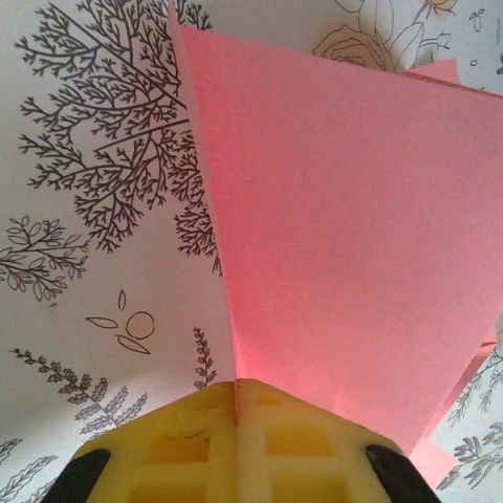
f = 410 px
### How much do I need to move up or down, in my own frame, to center the gripper on the paper at (367, 201)?
[A] down: 36 millimetres
[B] up: 36 millimetres
B

### How much do the fingers need to go left or right to get in line with the paper at (367, 201)?
[A] right: 35 millimetres
[B] left: 35 millimetres
A

### Would the hand remain short of the paper at (367, 201) following a 20 millimetres forward move along its axis?
[A] No
[B] Yes
B

